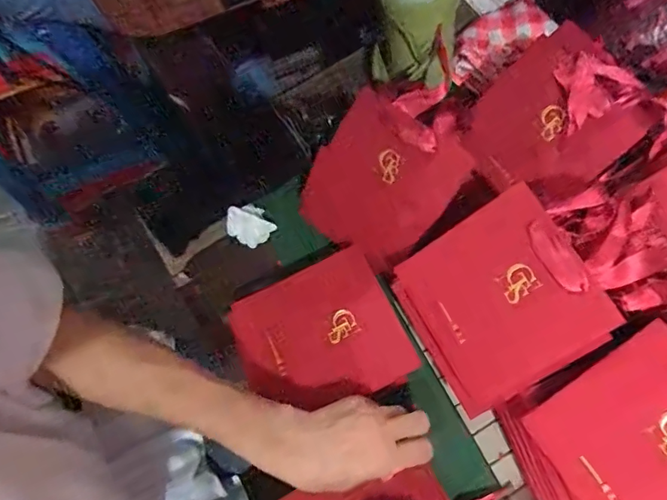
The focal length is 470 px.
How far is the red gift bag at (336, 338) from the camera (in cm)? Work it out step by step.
Opposite edges: (248, 383), (394, 310)
Physical size: about 15.6 cm
Size in pixels = sqrt((394 - 248)^2 + (383 - 310)^2) = 163 px
Depth = focal length * physical size / size in pixels = 470 * 15.6 / 163 = 45.0 cm
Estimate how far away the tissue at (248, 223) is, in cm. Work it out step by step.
Opposite edges: (225, 227), (277, 227)
Physical size: about 5.7 cm
Size in pixels = 277 - 225 = 52 px
Depth = focal length * physical size / size in pixels = 470 * 5.7 / 52 = 51.5 cm
